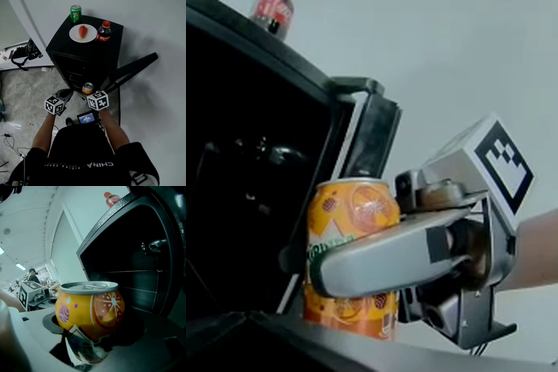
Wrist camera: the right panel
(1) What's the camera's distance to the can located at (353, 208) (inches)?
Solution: 5.3 in
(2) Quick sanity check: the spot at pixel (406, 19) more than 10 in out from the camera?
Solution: Yep
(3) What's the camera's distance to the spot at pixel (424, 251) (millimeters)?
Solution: 128 mm
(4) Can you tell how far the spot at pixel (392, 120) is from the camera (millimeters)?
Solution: 305 mm
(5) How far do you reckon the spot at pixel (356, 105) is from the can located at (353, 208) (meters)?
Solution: 0.203 m
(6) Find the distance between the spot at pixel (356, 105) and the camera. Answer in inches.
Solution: 12.0 in
